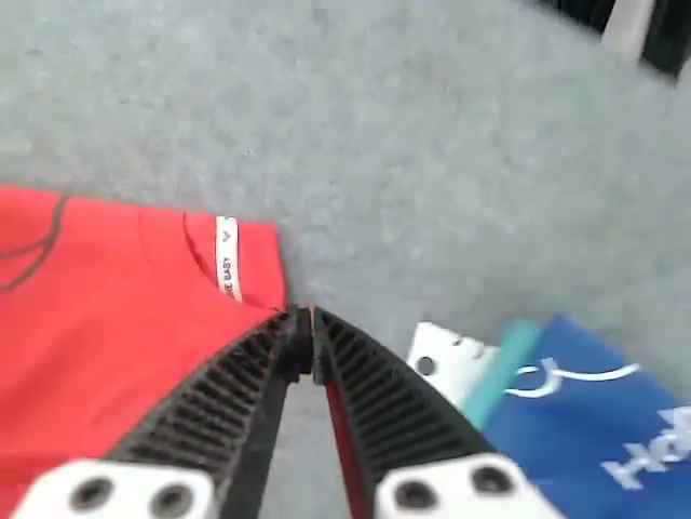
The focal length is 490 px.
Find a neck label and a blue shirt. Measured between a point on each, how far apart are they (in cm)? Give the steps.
Neck label: pixel (227, 260), depth ≈ 25.2 cm
Blue shirt: pixel (606, 434), depth ≈ 21.4 cm
Difference across the image ≈ 18.9 cm
Depth difference = 25.2 - 21.4 = 3.8 cm
Straight-line distance = √(difference across the image² + depth difference²) = √(18.9² + 3.8²) = 19.3 cm
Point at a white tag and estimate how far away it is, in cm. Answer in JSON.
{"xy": [448, 362], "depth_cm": 25.4}
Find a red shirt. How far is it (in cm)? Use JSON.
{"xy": [97, 314], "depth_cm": 24.4}
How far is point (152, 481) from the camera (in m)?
0.074
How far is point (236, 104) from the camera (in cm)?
27.0
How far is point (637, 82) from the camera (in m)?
0.301
